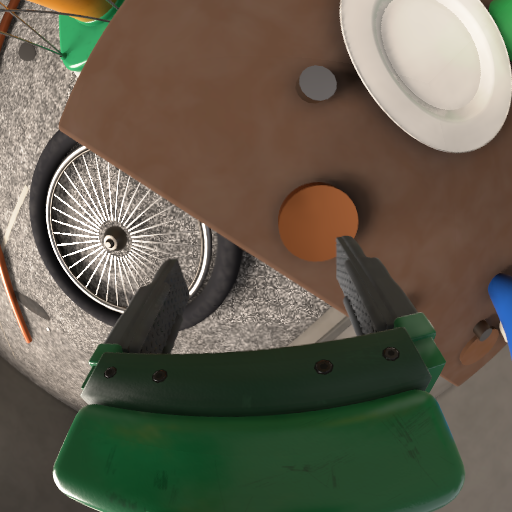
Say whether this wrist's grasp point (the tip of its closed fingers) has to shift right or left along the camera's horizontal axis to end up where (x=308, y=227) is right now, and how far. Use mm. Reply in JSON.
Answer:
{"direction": "right", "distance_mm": 43}

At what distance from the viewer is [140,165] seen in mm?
203

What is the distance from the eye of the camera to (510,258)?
234mm

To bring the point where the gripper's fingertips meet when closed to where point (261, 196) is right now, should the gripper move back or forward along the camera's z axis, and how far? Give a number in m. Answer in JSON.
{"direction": "forward", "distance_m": 0.062}

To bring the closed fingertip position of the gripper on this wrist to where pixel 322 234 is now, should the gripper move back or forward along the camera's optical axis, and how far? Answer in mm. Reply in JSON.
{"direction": "forward", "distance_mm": 61}

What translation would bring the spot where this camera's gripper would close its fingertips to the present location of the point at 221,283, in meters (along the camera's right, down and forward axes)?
(-0.146, 0.108, 0.904)

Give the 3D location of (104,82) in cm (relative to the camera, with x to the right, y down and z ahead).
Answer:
(-13.7, -15.7, 16.4)

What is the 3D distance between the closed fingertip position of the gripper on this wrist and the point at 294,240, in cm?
7.5

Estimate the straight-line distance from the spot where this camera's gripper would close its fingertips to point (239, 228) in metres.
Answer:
0.084

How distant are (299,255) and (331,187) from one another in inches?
2.61

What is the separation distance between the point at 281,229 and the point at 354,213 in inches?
2.55

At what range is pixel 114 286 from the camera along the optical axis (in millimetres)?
1233

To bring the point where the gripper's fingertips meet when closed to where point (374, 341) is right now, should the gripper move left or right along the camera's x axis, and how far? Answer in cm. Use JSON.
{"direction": "right", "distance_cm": 3.0}

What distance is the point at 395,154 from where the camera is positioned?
0.627 ft

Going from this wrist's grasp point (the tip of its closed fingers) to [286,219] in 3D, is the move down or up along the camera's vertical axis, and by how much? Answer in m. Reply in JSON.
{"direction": "up", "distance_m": 0.038}

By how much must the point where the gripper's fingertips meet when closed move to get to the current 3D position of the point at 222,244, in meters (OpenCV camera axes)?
(-0.131, -0.052, 0.827)

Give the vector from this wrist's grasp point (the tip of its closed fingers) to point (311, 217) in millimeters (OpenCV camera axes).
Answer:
(45, -39, 55)

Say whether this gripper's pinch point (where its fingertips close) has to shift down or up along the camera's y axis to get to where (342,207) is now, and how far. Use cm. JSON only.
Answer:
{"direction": "up", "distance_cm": 4.8}

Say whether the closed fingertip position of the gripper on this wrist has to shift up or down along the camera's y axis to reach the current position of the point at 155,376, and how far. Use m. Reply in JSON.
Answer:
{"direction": "down", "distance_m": 0.025}

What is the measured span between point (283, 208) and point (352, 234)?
6.6 centimetres
